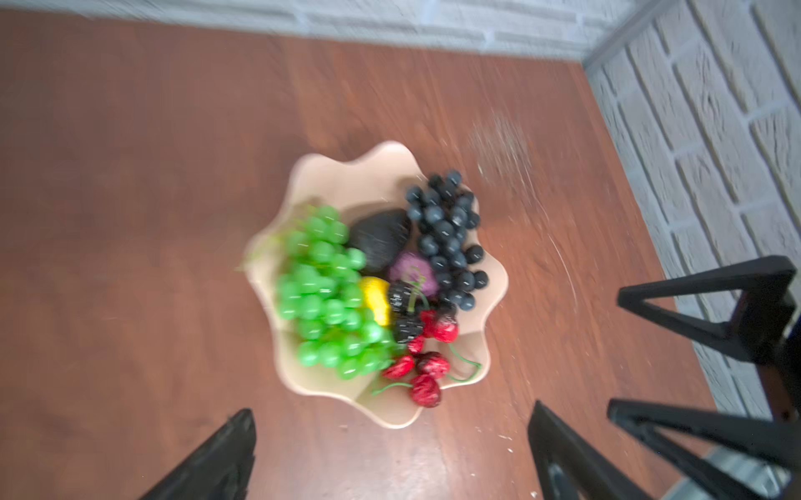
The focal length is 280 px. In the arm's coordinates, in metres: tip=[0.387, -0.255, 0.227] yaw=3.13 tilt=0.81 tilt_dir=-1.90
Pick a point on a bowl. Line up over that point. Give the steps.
Bowl: pixel (346, 173)
Where the gripper would land: (332, 375)
Offset right in the image ≈ 0.003 m
Offset up in the image ≈ 0.183 m
Image right, in the arm's axes = (cos(yaw), sin(yaw)) = (cos(3.13), sin(3.13)) = (-1.000, 0.012)
Image up, in the arm's axes = (-sin(yaw), cos(yaw)) = (-0.012, -1.000)
Move = offset right × image right + offset up × image up = 0.003 × (-1.000, 0.012) + 0.183 × (-0.012, -1.000) = (-0.005, -0.183) m
Target = tip + move = (0.387, -0.255) + (-0.005, -0.183) = (0.382, -0.438) m
Length of the move = √((-0.005)² + (-0.183)²) = 0.183 m
Lined up before moving (within 0.02 m)? 0.183 ≥ 0.02, so no
